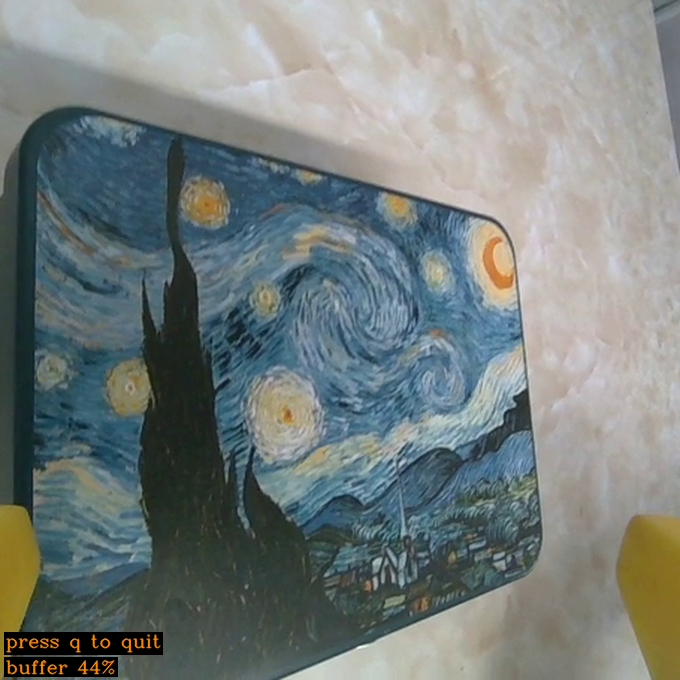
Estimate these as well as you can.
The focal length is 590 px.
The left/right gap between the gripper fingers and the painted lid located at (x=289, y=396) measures 0.010 metres to the left.
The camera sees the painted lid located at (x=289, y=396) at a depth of 0.149 metres.
